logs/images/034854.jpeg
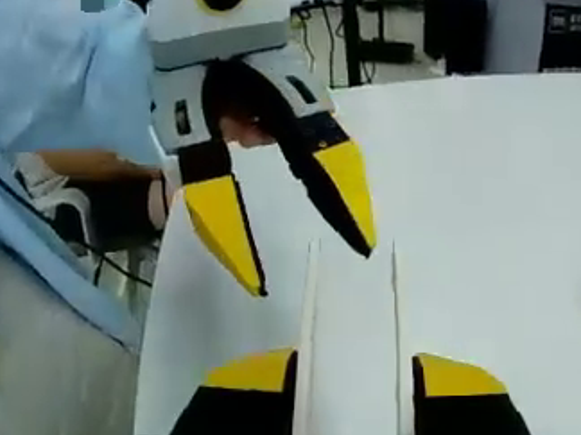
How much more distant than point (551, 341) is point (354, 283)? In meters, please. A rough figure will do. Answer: 0.08 m
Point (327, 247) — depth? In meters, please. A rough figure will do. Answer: 0.36 m
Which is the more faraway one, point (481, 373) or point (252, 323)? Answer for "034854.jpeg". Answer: point (252, 323)
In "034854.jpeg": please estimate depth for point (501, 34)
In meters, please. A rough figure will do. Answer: 1.96 m
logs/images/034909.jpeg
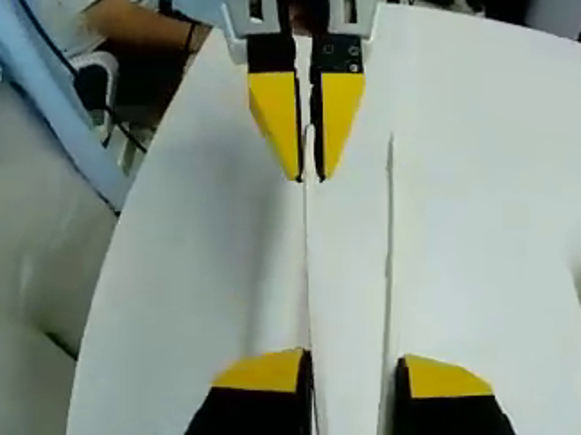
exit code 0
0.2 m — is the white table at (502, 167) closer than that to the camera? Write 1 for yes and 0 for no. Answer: 0
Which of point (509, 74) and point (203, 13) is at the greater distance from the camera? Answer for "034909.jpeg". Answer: point (509, 74)
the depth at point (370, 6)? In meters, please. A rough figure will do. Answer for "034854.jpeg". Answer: 3.55 m
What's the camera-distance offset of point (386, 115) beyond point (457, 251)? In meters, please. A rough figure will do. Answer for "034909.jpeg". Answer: 0.09 m
